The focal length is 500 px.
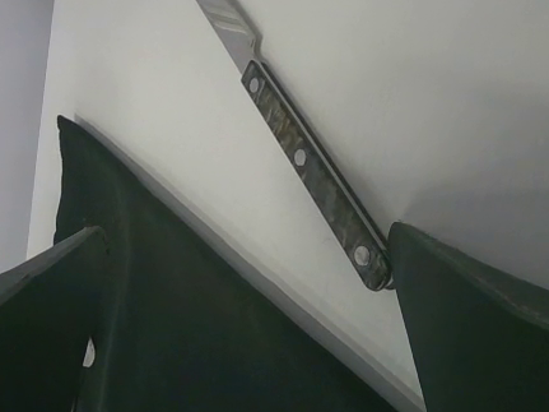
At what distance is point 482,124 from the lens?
132mm

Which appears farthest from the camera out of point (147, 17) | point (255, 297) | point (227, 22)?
point (147, 17)

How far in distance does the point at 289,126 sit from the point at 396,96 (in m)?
0.050

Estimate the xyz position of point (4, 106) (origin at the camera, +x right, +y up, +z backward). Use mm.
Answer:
(-387, 142, -683)

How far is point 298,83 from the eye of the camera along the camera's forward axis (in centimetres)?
19.5

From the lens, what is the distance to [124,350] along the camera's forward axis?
0.340 metres

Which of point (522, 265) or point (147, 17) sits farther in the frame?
point (147, 17)

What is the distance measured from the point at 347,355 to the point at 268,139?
9.2 cm

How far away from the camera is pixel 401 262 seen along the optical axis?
14.2cm

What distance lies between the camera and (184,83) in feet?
0.927

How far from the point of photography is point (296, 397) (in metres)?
0.187

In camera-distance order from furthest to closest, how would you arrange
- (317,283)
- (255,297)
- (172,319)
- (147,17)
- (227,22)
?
(147,17), (172,319), (227,22), (255,297), (317,283)

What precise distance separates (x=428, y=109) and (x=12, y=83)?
692mm

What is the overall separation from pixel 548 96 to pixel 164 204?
225mm

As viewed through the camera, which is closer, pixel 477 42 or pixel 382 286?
pixel 477 42

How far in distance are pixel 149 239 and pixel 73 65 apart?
1.003 ft

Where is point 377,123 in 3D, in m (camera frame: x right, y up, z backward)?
(0.033, 0.027, -0.162)

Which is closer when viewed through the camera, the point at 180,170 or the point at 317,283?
the point at 317,283

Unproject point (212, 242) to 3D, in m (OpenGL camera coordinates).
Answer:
(-0.031, -0.018, -0.250)

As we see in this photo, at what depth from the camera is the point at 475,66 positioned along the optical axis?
0.133m

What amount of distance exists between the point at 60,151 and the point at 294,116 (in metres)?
0.380

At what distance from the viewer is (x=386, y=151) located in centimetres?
15.9

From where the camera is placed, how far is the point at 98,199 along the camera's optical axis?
40.2 centimetres
